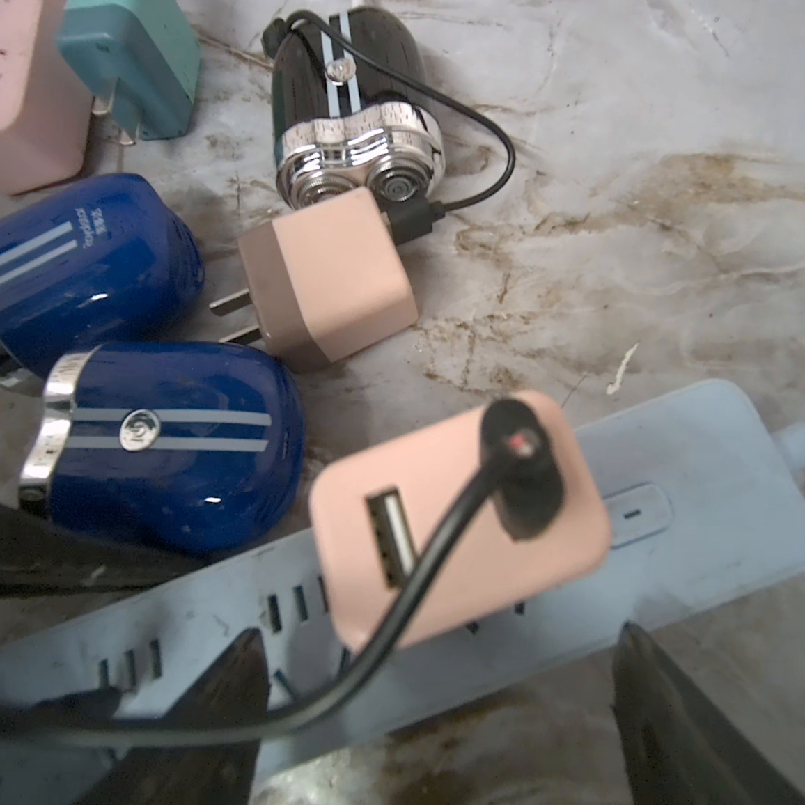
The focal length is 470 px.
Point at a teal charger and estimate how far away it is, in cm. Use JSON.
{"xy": [129, 46], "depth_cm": 16.1}
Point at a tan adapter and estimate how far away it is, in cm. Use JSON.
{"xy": [329, 292], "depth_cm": 13.3}
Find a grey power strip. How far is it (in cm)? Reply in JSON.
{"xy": [709, 510], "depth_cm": 10.4}
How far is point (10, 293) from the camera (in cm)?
13.8
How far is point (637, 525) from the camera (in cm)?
10.4
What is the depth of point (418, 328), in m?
0.156
